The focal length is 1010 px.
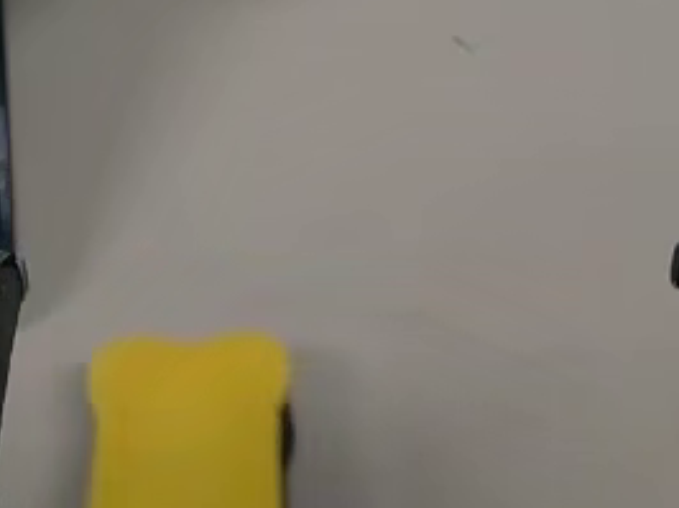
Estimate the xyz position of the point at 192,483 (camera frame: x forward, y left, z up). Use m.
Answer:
(0.170, 0.025, -0.039)

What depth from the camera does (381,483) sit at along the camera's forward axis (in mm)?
190

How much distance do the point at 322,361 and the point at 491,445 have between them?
0.121 feet

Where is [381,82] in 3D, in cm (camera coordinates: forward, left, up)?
(27.1, -1.1, 4.6)

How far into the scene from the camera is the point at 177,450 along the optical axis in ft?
0.572

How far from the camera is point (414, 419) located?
0.200 meters

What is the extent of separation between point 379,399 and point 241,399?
3.3cm

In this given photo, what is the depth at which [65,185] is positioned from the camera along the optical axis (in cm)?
23.8

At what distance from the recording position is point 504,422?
20.0 centimetres

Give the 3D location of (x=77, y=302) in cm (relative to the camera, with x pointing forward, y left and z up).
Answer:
(21.4, 5.7, -1.1)

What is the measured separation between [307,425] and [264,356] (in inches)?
0.75

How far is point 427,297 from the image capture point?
0.221 meters

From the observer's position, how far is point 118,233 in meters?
0.228

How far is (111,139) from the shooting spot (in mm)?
250

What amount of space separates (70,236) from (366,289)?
69mm

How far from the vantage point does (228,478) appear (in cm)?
17.1
